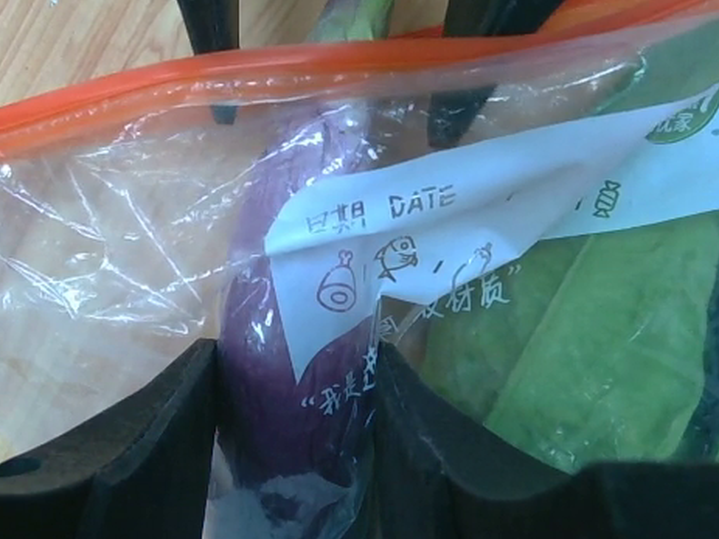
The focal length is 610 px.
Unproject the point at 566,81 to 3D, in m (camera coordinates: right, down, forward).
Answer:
(0.043, -0.040, 0.130)

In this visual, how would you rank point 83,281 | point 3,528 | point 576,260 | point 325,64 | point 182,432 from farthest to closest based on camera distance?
1. point 83,281
2. point 576,260
3. point 325,64
4. point 182,432
5. point 3,528

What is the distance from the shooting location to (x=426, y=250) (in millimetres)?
129

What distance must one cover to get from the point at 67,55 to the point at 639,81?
15.8 cm

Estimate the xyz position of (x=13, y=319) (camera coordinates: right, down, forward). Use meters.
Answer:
(-0.104, 0.015, 0.174)

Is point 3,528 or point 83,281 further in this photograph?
point 83,281

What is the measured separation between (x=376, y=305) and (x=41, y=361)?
113mm

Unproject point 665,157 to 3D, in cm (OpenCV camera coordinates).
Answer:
(7.0, -2.5, 14.2)

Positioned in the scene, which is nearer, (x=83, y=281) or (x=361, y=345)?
(x=361, y=345)

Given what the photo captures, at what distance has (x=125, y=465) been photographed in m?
0.07

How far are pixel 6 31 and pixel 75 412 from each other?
11.9cm

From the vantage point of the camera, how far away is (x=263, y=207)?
12.3 centimetres

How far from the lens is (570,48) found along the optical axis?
0.416 feet

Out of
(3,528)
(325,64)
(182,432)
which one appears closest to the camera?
(3,528)

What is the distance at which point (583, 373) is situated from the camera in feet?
0.43

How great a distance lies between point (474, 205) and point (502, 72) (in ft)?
0.09

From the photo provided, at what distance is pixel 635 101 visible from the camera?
5.40 inches

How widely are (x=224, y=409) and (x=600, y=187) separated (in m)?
0.10

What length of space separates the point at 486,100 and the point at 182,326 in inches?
4.04

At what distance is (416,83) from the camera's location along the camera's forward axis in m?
0.12

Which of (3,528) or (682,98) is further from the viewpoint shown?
(682,98)

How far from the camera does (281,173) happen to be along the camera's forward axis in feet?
0.40

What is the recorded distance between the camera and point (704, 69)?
5.64 inches
